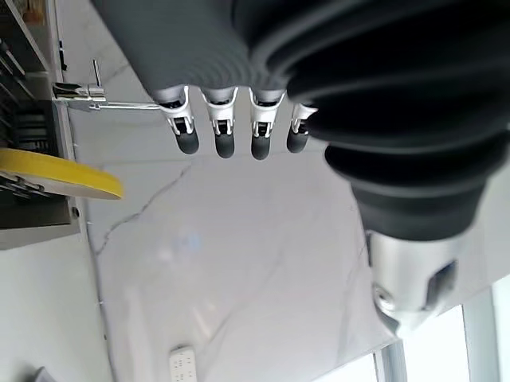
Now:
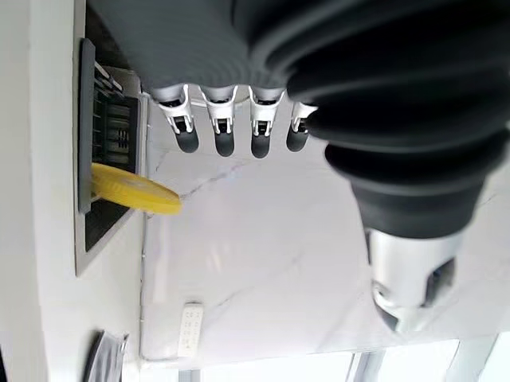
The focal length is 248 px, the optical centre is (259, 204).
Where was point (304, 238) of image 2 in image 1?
[280, 233]
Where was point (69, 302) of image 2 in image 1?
out of view
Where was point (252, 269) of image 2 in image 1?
[237, 284]
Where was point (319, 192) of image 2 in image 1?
[280, 182]
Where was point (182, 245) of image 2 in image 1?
[147, 278]
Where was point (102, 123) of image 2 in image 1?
[15, 139]
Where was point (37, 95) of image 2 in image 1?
out of view
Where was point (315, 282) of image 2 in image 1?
[309, 279]
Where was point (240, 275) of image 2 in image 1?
[225, 296]
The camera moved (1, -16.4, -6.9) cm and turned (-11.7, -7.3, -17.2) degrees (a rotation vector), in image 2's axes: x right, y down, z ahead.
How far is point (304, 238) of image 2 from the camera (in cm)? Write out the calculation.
In image 1: (280, 233)
Lens distortion: small
With the camera's turn undone = (280, 233) rotated by (11.7, 7.3, 17.2) degrees = (310, 193)
Parallax in y = 193 − 238 = -45 px
Pixels from centre = 193 − 204 = -11 px
Depth = (focal length × move down − pixels from centre × move ahead) ÷ parallax = (248 × (-16.4) − (-11) × (-6.9)) ÷ (-45) = (-4067.2 − 75.9) ÷ (-45) = -4143.1 ÷ (-45) = 92.1 cm
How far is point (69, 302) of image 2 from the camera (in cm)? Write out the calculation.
In image 1: out of view, so can't triangulate
Depth ≈ 27.7 cm
